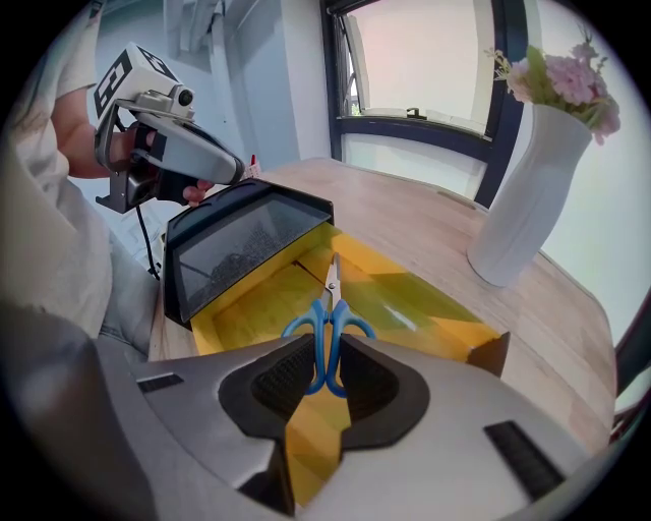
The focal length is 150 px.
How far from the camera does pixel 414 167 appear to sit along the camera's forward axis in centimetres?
69.4

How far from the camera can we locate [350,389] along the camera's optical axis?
86mm

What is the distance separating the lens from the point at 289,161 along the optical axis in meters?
0.915

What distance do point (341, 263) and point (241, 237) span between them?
0.136m

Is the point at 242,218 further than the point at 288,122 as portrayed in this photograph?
No

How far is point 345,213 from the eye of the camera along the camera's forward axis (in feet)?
1.029

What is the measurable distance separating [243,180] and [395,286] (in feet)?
1.179

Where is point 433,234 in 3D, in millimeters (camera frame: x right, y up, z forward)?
(196, 46, 250)

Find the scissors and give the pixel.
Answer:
[327, 324]

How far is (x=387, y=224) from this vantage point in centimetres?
27.7

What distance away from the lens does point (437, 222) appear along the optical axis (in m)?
0.275

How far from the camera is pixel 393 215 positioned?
29.8 centimetres

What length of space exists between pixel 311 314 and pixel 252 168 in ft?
1.241

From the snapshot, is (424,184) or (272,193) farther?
(424,184)

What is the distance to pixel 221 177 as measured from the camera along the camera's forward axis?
3.90 inches

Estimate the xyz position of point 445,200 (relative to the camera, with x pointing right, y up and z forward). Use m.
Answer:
(0.315, 0.158, 0.340)

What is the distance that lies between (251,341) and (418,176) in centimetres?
97.4

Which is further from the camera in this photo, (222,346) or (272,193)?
(272,193)
